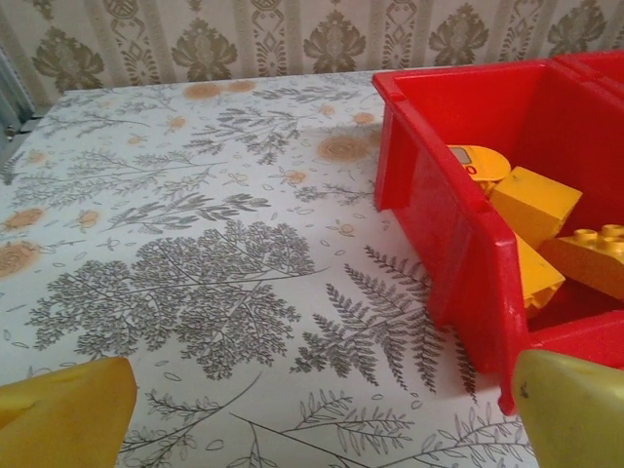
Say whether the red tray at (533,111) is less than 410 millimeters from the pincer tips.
yep
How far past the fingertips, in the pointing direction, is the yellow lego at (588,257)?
90 millimeters or so.
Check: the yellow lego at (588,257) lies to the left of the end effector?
nope
